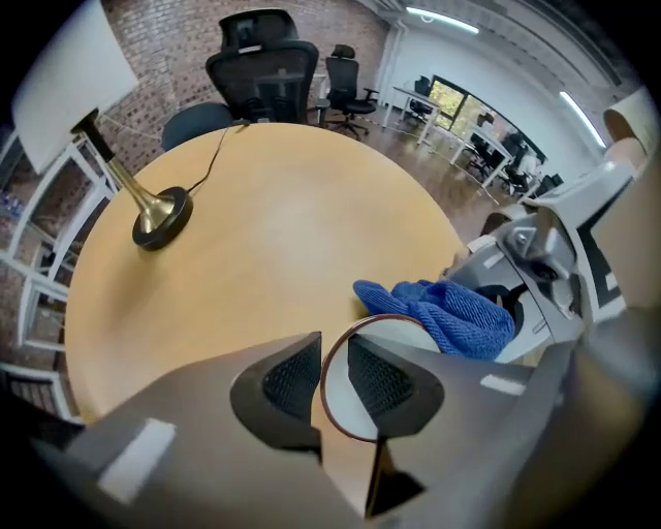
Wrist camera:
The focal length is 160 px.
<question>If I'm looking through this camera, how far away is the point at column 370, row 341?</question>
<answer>9.2 cm</answer>
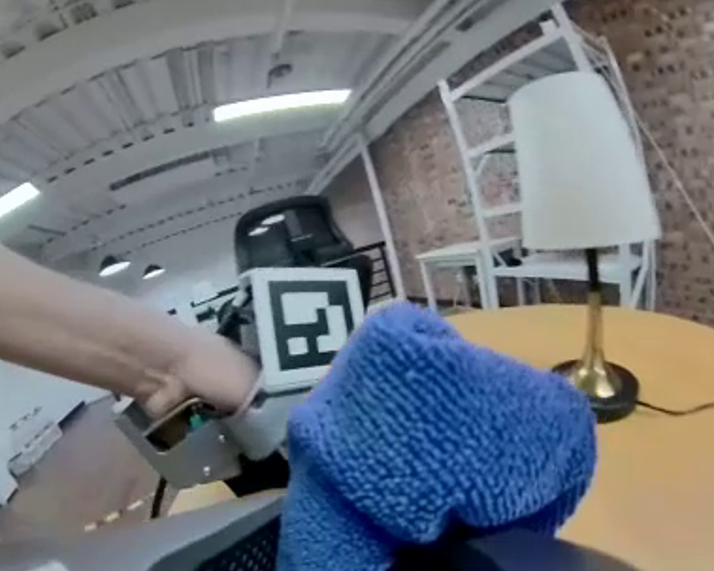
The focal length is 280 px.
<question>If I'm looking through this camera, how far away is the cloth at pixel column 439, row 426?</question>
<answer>5.8 cm</answer>
